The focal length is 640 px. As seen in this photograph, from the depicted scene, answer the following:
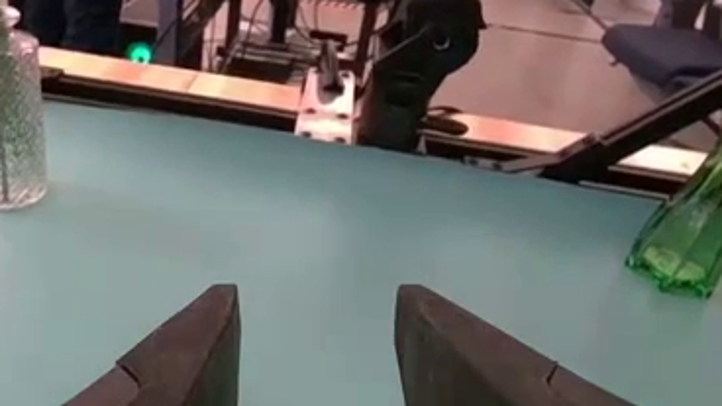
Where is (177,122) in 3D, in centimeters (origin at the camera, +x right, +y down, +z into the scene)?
(-16.6, -7.3, 55.6)

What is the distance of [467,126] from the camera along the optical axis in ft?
2.21

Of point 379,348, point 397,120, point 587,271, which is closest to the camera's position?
point 379,348

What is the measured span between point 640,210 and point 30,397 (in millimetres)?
480

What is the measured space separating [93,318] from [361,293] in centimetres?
16.7

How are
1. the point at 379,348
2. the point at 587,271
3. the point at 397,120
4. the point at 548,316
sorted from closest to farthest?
the point at 379,348 < the point at 548,316 < the point at 587,271 < the point at 397,120

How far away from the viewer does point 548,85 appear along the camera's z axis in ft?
11.08

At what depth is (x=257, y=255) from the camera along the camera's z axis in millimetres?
425

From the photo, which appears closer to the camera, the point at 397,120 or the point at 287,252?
the point at 287,252

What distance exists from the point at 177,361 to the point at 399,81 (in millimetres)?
473

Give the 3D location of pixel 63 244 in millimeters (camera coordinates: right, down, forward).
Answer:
(-196, 27, 395)

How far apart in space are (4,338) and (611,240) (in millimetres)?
435

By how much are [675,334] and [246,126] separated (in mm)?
367

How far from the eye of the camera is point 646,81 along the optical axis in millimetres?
2421

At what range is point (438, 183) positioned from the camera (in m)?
0.55

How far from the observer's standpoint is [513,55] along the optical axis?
371.6cm

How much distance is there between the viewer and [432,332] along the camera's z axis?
89 mm

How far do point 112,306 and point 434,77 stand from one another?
310mm

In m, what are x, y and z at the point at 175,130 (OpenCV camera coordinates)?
(-0.164, -0.064, 0.544)

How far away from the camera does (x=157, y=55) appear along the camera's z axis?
158.1 centimetres

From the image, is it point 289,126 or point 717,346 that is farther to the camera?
point 289,126

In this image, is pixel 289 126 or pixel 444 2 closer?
pixel 444 2

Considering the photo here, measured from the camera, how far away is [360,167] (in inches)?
21.66
